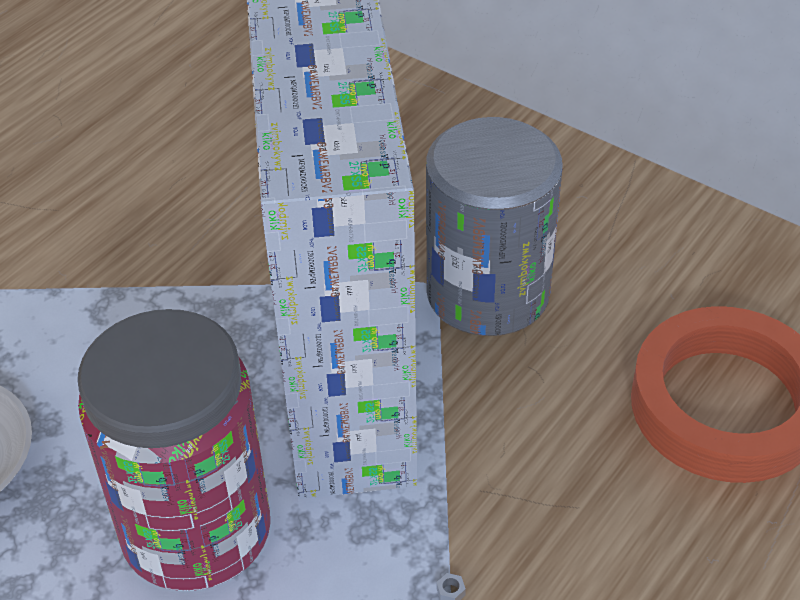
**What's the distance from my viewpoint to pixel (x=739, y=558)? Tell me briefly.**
Looks like 26.7 in.

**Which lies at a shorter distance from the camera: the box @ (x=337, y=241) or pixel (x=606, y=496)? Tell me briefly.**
The box @ (x=337, y=241), it seems.

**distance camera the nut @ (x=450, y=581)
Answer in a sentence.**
That's 26.3 in.

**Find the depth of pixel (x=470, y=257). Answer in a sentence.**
Its depth is about 28.8 in.

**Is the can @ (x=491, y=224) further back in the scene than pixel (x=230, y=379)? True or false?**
True

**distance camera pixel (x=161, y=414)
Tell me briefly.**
About 22.7 in.

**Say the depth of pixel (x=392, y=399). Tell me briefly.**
Estimated at 25.7 in.

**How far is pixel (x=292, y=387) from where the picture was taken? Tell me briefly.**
Depth: 25.1 in.

